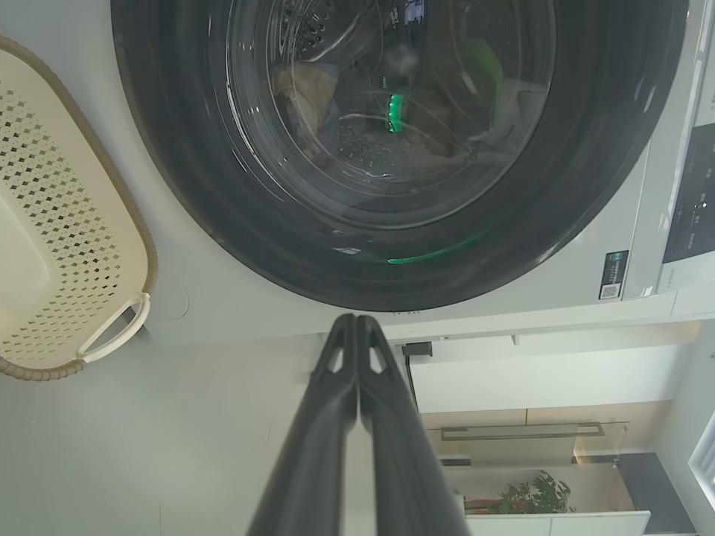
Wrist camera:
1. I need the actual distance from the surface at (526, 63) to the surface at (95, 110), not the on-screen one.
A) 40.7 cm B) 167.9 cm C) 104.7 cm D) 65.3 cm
A)
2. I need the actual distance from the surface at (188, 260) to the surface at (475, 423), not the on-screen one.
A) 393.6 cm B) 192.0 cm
A)
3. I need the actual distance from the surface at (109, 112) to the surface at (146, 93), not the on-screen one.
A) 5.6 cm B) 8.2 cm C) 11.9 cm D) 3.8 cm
A)
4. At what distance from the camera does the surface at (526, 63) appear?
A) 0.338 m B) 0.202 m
A)
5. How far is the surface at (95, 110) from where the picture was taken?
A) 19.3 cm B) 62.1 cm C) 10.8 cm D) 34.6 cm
D)
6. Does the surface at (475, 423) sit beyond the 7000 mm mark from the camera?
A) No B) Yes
A)
